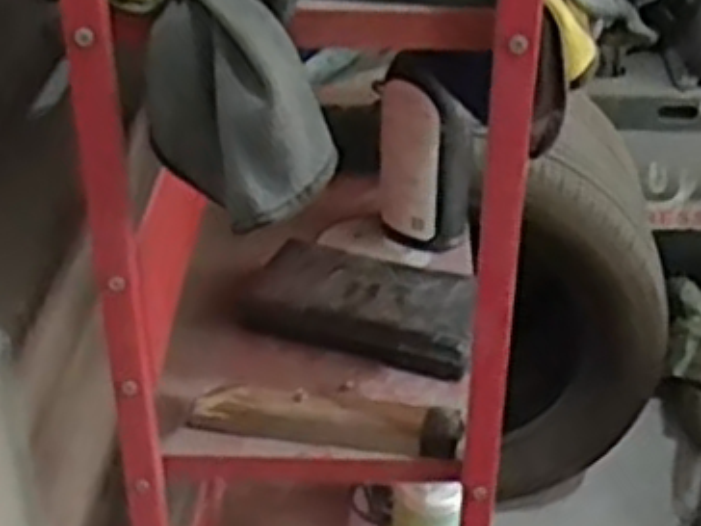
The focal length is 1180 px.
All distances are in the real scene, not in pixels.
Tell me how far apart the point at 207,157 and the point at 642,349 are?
114.2 centimetres

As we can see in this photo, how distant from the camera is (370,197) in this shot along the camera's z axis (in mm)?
1254

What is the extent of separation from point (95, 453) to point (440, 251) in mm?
399

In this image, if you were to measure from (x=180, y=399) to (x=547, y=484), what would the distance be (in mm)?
1109

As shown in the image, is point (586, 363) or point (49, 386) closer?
point (49, 386)

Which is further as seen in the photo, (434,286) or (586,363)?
(586,363)

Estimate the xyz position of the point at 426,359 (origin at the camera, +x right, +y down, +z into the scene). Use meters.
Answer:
(0.066, 0.084, 1.026)

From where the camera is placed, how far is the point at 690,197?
215.0 cm

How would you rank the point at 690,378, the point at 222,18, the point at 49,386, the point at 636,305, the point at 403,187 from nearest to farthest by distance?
the point at 222,18, the point at 49,386, the point at 403,187, the point at 636,305, the point at 690,378

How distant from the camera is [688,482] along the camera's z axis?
79.21 inches

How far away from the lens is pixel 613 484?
1.953 meters

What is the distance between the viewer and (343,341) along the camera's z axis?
3.482 ft

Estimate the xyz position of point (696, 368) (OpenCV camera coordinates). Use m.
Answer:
(0.649, 0.199, 2.204)

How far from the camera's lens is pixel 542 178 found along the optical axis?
5.362 ft

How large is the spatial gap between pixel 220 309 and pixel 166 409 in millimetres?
195

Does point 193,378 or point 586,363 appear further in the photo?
point 586,363

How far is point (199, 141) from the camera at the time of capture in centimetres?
79.5

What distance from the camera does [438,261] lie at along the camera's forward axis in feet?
3.966

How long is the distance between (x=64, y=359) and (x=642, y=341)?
100.8 cm

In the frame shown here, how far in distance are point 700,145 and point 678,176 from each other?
0.216 ft

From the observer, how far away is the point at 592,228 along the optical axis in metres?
1.673

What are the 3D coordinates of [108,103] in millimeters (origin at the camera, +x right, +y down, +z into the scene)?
(-158, -105, 779)

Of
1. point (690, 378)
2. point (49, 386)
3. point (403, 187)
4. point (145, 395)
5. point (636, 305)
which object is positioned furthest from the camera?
point (690, 378)
